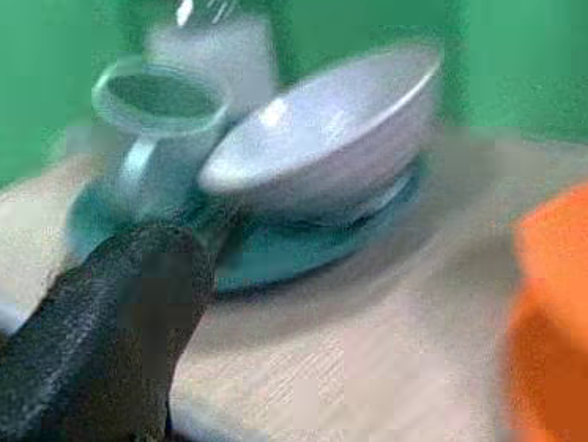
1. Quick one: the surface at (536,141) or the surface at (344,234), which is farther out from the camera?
the surface at (536,141)
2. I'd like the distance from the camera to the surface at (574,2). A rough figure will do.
405 millimeters
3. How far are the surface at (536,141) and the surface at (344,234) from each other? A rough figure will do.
190 millimeters
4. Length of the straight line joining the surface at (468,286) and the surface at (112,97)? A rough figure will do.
250 millimeters
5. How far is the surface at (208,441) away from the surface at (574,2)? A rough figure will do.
347 millimeters
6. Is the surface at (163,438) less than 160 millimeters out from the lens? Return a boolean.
true
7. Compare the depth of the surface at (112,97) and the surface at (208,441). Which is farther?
the surface at (112,97)
